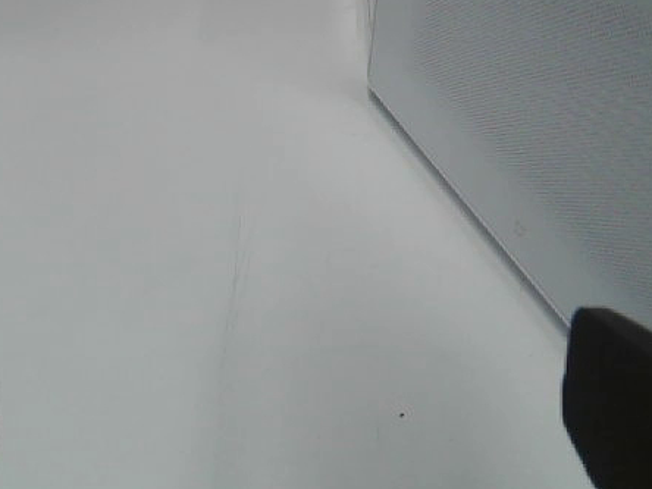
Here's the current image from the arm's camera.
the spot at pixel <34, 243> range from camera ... 456 mm
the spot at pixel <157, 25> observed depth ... 604 mm
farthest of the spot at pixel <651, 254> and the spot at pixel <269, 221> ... the spot at pixel <269, 221>
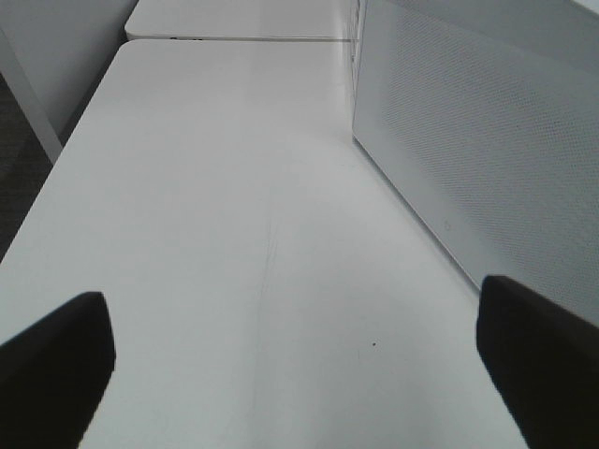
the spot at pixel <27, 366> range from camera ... 86 mm
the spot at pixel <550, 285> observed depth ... 327 mm
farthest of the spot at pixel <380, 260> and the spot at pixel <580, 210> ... the spot at pixel <380, 260>
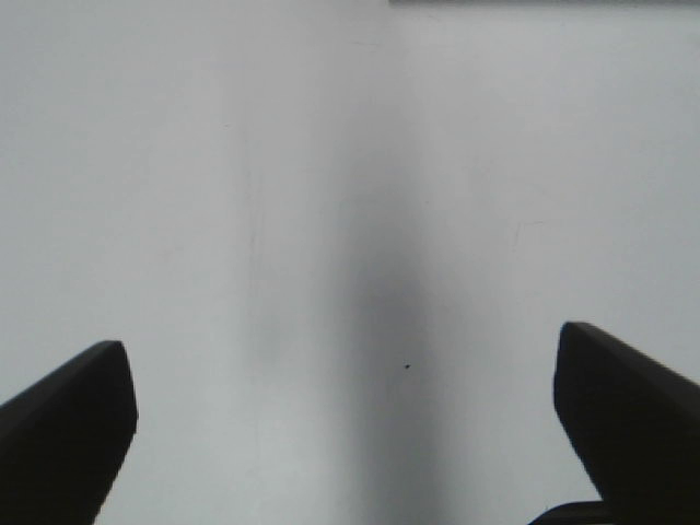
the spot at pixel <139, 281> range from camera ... 343 mm
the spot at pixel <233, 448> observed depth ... 331 mm
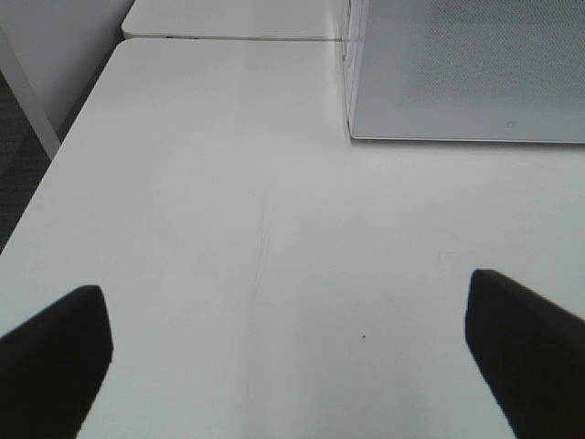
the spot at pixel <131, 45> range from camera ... 712 mm
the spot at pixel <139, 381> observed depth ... 368 mm
